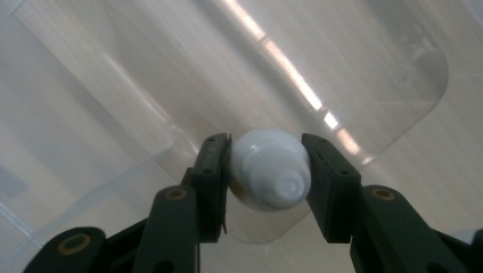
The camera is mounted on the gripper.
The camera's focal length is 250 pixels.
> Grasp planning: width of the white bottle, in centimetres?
2.7cm, roughly.
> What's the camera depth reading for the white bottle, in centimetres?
7.7cm, roughly.
